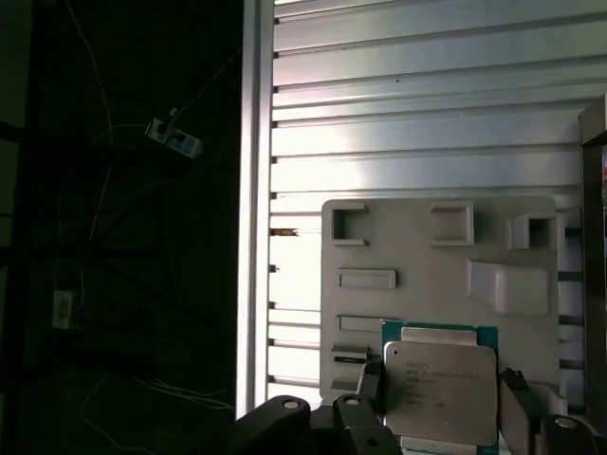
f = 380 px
Query: please estimate depth for point (120, 199)
Result: 122.8 cm
Query: I'm trying to tell which is farther from the camera, point (213, 242) or the grey plastic tray at (427, 250). Not visible? Then just say None.
Result: Point (213, 242)
Query: How much distance separates the camera from the slatted aluminium tabletop at (398, 105)? Not visible? Then just say None.
Result: 37.1 cm
